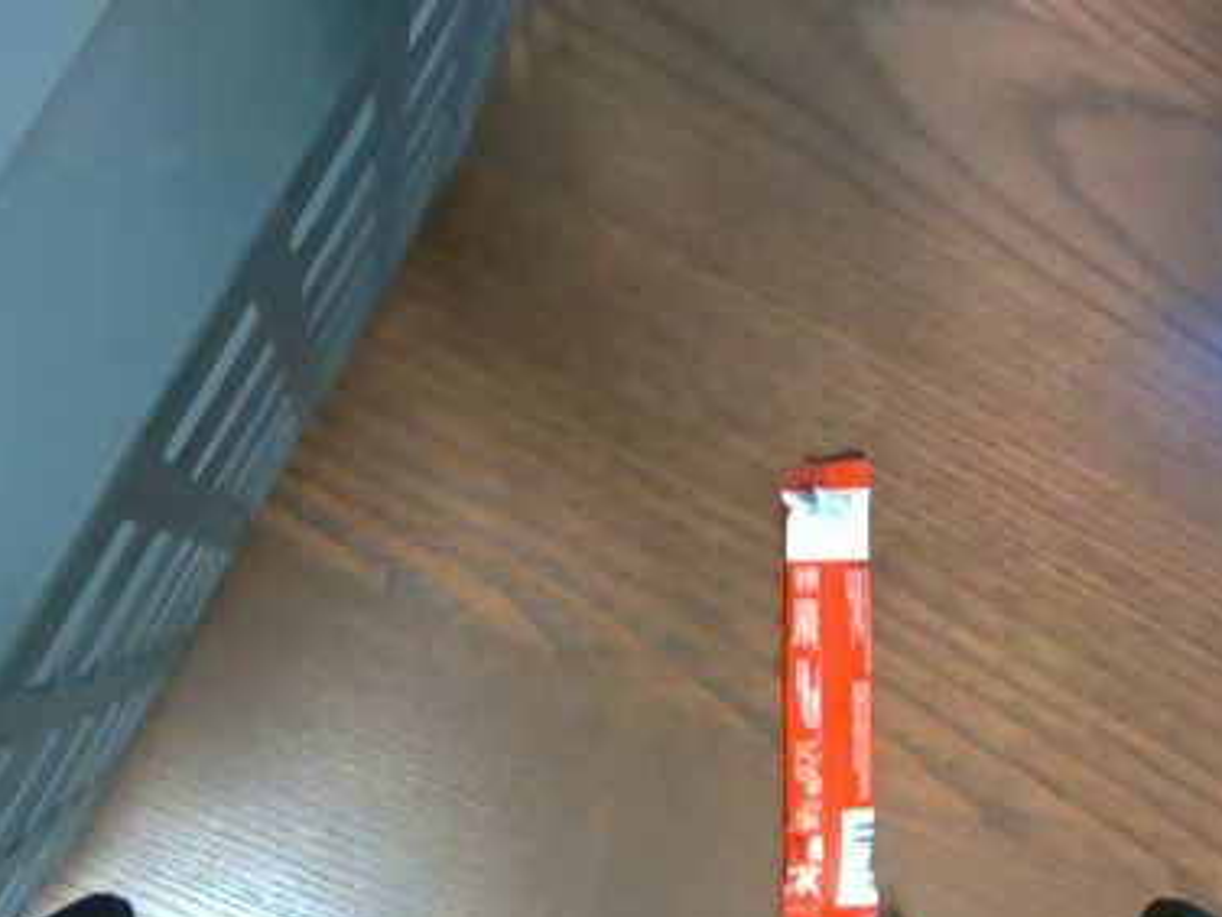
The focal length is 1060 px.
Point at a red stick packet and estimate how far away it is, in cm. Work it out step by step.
Position in the image: (827, 489)
Edges: (786, 694), (870, 693)
Apparent size = sqrt((870 - 786)**2 + (694 - 693)**2) = 84 px
True size ~ 2.8 cm
Distance from the camera = focal length * true size / apparent size = 1060 * 2.8 / 84 = 35.3 cm
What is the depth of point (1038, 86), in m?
0.390
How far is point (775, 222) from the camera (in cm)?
36.9
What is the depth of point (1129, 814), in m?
0.380
